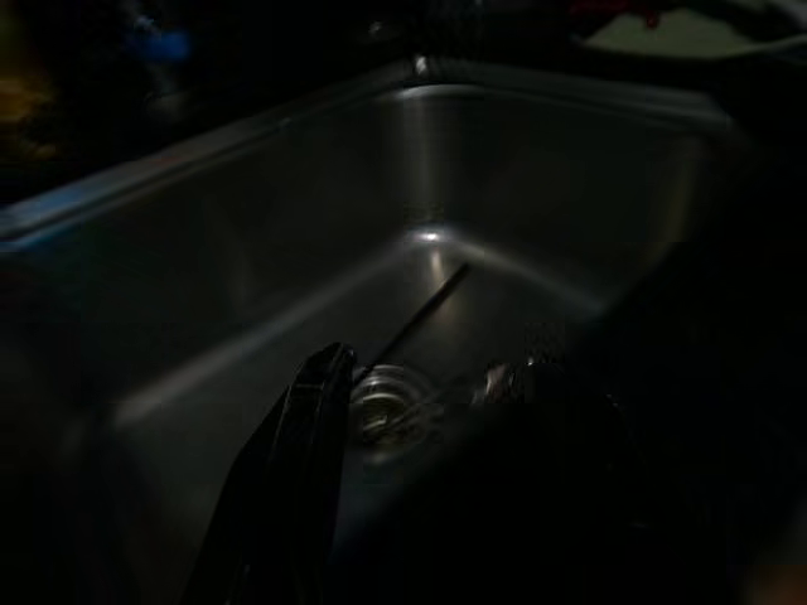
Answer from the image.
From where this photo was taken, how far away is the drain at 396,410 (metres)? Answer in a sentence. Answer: Seen from the camera, the drain at 396,410 lies at a depth of 0.474 m.
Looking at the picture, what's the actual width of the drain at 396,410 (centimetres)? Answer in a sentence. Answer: The drain at 396,410 is approximately 9.0 cm in width.
